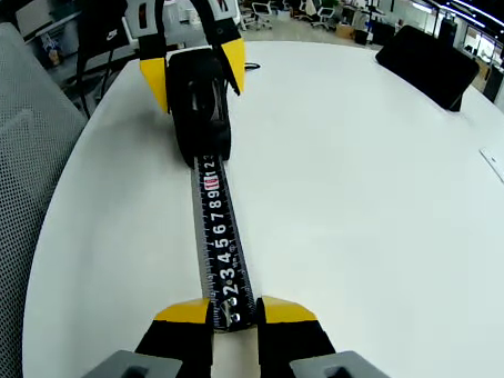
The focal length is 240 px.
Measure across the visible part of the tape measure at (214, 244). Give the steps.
True size: about 2.4 cm
Edge pixels: (199, 248), (239, 238)
Size in the image = sqrt((239 - 199)^2 + (248 - 238)^2) = 41 px
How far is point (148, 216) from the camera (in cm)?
16.9
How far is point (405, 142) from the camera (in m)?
0.217
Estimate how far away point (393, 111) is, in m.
0.263
